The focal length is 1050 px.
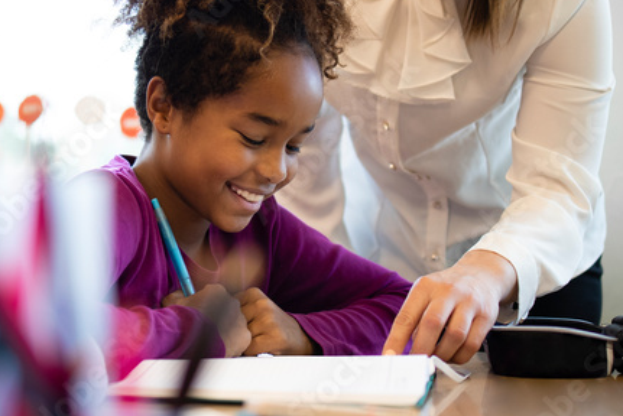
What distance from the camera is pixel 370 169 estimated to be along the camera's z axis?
5.44ft

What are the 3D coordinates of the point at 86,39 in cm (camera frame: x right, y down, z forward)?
(-55, -41, 250)

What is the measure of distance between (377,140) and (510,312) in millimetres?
384

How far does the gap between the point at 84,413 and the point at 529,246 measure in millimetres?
1017

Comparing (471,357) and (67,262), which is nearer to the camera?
(67,262)

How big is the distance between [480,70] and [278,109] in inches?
15.2

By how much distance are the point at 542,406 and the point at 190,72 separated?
0.64 meters

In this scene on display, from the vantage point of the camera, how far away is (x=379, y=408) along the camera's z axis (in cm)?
68

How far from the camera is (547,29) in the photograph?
4.77ft

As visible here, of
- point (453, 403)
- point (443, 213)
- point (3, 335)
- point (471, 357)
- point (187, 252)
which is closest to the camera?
point (3, 335)

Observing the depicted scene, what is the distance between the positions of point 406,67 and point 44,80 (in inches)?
51.9

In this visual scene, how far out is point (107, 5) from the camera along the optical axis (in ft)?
4.53

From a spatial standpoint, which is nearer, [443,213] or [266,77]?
[266,77]

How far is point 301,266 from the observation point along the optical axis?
137 centimetres

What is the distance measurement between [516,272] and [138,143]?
50.8 inches

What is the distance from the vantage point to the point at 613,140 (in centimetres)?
203

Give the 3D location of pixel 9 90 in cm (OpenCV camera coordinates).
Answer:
(-76, -30, 255)

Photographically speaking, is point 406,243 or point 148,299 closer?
point 148,299

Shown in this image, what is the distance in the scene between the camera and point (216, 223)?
1.27 metres

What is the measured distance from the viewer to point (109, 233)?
1.05m

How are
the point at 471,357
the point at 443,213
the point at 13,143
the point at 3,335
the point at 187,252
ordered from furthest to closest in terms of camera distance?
the point at 443,213
the point at 187,252
the point at 471,357
the point at 13,143
the point at 3,335

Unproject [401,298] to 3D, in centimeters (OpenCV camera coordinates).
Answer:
(11, 11, 133)

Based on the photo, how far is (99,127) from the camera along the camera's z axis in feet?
7.81
